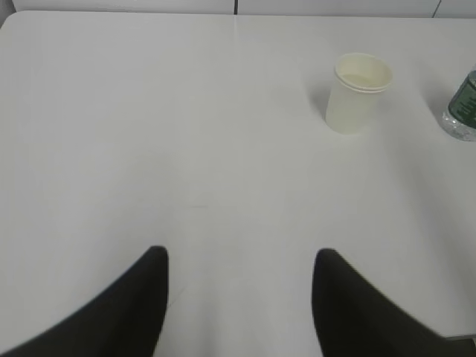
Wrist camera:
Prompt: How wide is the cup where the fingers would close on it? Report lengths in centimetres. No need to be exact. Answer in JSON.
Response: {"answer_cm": 6}

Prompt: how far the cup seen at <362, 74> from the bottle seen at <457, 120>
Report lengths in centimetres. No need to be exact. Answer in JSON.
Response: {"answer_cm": 13}

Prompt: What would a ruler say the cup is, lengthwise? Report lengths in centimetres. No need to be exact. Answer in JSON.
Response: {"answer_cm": 10}

